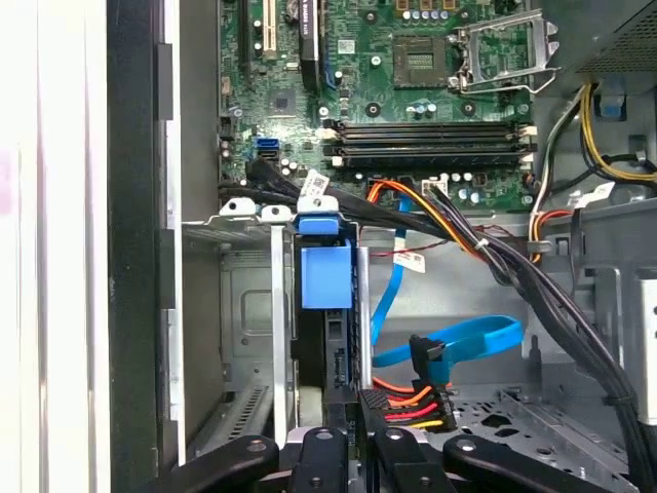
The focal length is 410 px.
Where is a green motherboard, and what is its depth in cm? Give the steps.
Pixel: (386, 62)
Edge pixels: (221, 105), (531, 105)
Size in pixels = 531 - 221 = 310 px
Physical size ≈ 24.2 cm
Depth = focal length * physical size / size in pixels = 410 * 24.2 / 310 = 32.0 cm
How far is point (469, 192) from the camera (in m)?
0.315
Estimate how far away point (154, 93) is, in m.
0.161
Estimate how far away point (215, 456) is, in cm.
10.4
